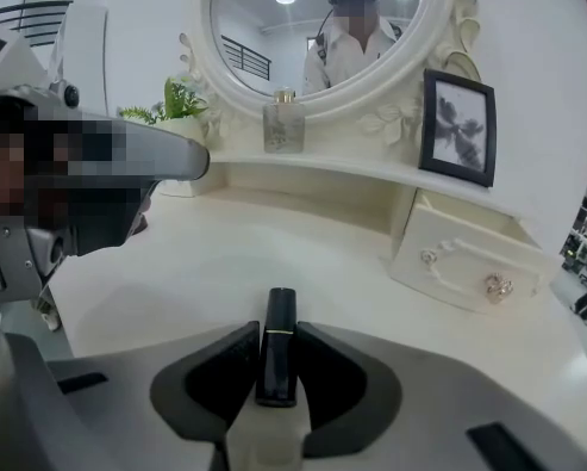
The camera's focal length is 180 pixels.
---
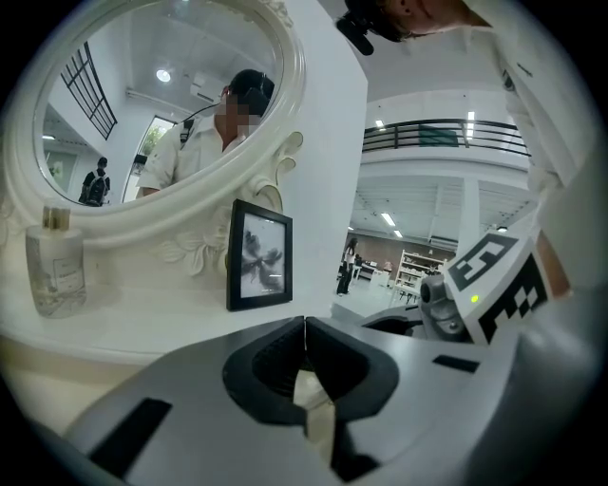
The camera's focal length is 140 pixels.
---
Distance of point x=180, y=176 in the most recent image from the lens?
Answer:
6.4 inches.
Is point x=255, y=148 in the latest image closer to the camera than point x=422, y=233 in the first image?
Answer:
No.
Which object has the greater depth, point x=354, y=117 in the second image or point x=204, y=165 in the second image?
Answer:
Point x=354, y=117 in the second image.
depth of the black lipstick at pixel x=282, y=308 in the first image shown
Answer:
4.6 inches.
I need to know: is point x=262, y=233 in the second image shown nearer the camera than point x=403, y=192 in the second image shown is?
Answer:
Yes.
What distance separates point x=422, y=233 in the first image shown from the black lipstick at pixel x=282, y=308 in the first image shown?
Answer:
4.9 inches.
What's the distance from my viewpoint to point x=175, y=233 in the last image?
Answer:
6.0 inches.
